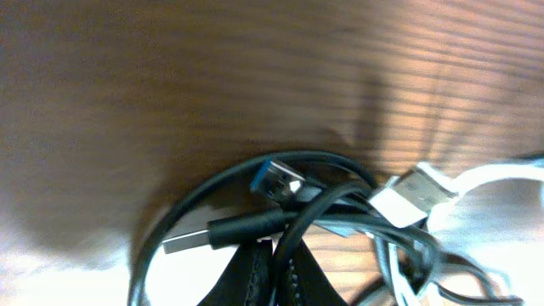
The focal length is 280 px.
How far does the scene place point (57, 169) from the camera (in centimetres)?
7.1

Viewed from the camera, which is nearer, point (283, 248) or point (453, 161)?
point (283, 248)

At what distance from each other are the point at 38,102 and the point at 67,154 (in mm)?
14

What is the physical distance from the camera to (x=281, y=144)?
9.1cm

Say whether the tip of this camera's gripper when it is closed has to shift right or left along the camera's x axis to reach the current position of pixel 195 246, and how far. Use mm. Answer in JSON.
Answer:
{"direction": "left", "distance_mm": 25}

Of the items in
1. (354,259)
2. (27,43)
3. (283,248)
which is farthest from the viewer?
(354,259)

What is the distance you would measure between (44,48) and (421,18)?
0.353 feet

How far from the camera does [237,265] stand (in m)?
0.071

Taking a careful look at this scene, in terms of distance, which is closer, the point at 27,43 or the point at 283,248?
the point at 27,43

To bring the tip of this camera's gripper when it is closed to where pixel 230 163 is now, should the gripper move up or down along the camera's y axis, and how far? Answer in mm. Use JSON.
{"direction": "up", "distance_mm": 31}

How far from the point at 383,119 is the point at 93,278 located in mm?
111

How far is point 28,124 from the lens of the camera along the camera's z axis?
0.066 metres

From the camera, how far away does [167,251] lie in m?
0.089

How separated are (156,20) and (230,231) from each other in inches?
2.35

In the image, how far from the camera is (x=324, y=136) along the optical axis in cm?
9.5

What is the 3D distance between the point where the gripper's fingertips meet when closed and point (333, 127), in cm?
4.8

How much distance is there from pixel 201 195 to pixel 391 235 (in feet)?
0.252

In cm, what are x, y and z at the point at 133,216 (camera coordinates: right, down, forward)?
(-4.2, 1.9, 8.3)

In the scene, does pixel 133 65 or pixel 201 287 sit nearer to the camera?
pixel 133 65

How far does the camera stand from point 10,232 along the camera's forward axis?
7.3cm

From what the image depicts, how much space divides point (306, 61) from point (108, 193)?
6.9 centimetres

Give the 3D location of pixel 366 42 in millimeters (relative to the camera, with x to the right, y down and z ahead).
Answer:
(30, -35, 88)

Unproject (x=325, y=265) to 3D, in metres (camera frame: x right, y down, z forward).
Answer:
(0.022, 0.048, 0.119)

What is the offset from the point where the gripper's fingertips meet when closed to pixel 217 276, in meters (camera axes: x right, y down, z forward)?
(-0.020, 0.011, 0.005)

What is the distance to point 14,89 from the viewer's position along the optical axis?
0.063m

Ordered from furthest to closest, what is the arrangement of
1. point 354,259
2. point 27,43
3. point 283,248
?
point 354,259 > point 283,248 > point 27,43

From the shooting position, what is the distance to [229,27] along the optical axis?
2.88 inches
